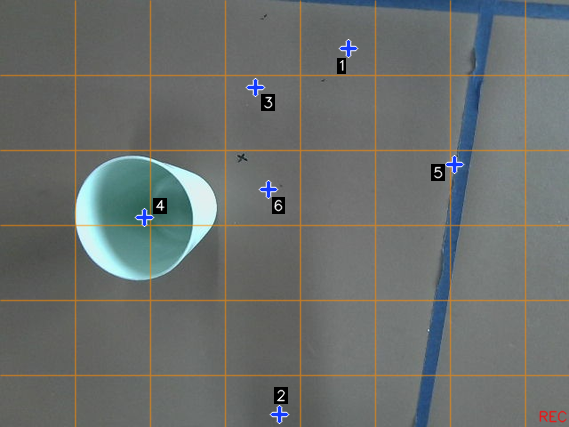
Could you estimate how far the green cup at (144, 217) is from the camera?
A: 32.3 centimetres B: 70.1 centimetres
A

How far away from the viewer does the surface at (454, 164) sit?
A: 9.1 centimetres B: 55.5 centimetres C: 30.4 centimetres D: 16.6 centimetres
C

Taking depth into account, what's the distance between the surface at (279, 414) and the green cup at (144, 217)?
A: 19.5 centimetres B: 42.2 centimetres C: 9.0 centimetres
A

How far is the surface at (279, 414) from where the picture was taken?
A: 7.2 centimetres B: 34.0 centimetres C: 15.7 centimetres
B

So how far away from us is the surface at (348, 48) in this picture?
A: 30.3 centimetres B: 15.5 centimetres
A

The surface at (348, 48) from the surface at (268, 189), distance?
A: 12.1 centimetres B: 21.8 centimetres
A

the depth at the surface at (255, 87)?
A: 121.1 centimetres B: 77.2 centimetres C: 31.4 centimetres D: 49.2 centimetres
C

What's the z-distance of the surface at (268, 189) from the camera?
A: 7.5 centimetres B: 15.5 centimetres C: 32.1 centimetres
C

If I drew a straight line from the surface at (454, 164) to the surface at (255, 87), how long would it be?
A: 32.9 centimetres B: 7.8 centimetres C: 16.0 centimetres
C

